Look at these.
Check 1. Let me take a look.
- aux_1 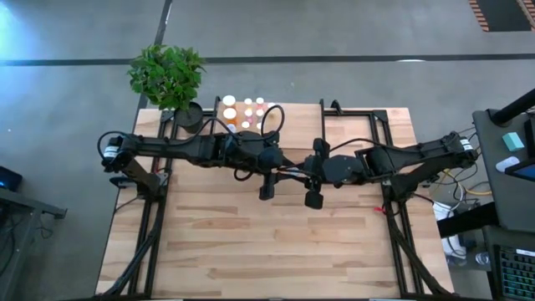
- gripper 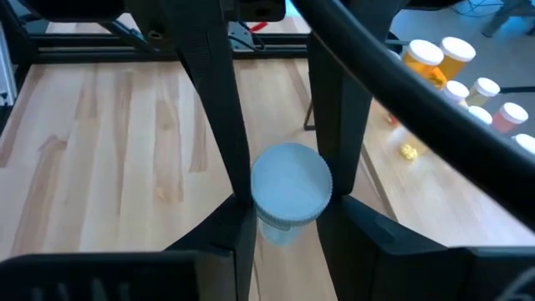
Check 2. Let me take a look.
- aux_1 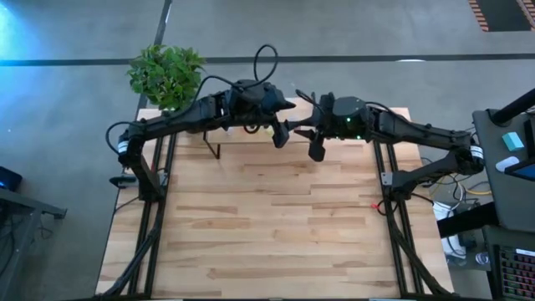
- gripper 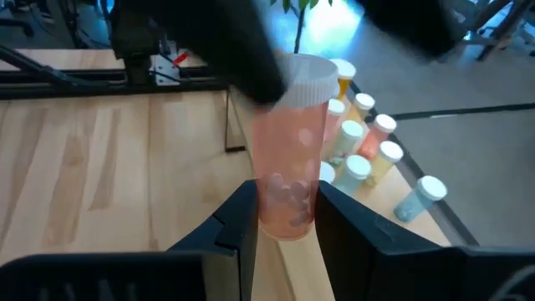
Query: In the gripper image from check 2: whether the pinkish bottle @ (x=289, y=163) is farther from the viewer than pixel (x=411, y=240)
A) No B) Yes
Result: B)
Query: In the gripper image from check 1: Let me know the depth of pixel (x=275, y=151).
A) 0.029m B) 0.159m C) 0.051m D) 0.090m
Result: D)
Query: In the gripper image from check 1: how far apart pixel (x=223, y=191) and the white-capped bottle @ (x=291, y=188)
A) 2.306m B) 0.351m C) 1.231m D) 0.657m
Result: B)
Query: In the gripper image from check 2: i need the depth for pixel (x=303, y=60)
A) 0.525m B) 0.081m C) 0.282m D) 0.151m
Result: B)
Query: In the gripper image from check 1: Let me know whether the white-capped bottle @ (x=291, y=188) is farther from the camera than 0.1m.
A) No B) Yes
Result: A)
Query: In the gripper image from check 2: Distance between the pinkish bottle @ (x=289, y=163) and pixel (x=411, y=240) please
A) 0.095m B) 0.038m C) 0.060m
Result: B)
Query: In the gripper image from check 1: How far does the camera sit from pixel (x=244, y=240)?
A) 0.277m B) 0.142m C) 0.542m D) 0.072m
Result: D)
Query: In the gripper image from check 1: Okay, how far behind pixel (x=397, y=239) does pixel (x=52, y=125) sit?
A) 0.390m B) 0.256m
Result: A)
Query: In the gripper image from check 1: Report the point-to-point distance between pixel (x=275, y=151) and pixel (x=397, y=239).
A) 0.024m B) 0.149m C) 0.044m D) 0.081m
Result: C)
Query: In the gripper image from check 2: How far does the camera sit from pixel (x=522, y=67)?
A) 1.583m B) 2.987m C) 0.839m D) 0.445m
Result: B)
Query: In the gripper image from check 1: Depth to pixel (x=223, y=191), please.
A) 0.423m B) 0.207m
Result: A)
